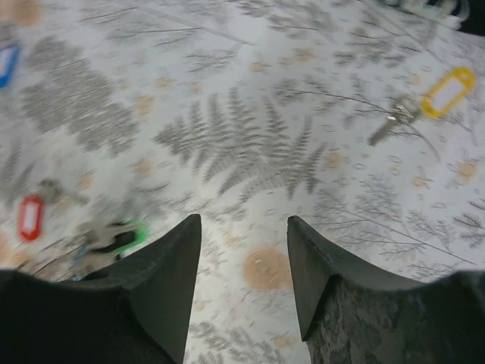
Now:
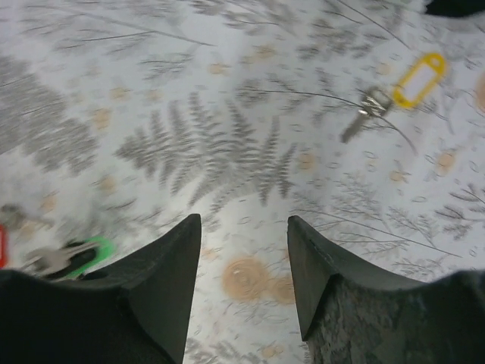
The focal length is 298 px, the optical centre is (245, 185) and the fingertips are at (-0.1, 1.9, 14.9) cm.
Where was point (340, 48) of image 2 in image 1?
[375, 56]
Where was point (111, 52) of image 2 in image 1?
[159, 44]
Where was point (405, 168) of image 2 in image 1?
[427, 174]
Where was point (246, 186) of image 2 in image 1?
[274, 180]
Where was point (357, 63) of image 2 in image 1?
[389, 72]
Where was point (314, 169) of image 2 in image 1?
[341, 168]
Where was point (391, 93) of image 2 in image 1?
[419, 102]
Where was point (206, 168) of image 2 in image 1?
[238, 160]
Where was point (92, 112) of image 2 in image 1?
[135, 98]
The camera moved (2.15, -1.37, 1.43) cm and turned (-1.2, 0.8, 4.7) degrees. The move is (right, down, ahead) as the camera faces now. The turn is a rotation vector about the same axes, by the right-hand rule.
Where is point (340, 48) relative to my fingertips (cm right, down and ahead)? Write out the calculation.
Match in image 1: (375, 56)
Lens distortion: small
With the camera's turn undone = (375, 56) rotated by (1.2, -0.8, -4.7) degrees = (360, 39)
Disparity in x = 360 - 340 = 20 px
Pixels from centre = 360 - 245 = 115 px
Depth = (focal length * move right - pixels from centre * move ahead) / disparity = (298 * 2.15 - 115 * 1.43) / 20 = (640.7 - 164.45) / 20 = 476.25 / 20 = 23.8 cm
Right of the camera = (x - centre x) * depth / focal length = (340 - 245) * 23.8 / 298 = 7.6 cm
Down from the camera = (y - centre y) * depth / focal length = (48 - 185) * 23.8 / 298 = -10.9 cm
Offset = (right, down, depth) - fingertips = (7.6, -10.9, 23.8) - (-0.1, 1.9, 14.9) = (7.7, -12.8, 8.9) cm
Would the fingertips close on that exact spot? no
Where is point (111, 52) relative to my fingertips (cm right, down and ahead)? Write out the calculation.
Match in image 1: (159, 44)
Lens distortion: small
With the camera's turn undone = (159, 44) rotated by (1.2, -0.8, -4.7) degrees = (142, 43)
Disparity in x = 142 - 111 = 31 px
Pixels from centre = 142 - 245 = -103 px
Depth = (focal length * move right - pixels from centre * move ahead) / disparity = (298 * 2.15 - (-103) * 1.43) / 31 = (640.7 - (-147.29)) / 31 = 787.99 / 31 = 25.4 cm
Right of the camera ≈ -11.6 cm
Down from the camera ≈ -11.5 cm
Offset = (right, down, depth) - fingertips = (-11.6, -11.5, 25.4) - (-0.1, 1.9, 14.9) = (-11.5, -13.4, 10.5) cm
Would the fingertips close on that exact spot? no
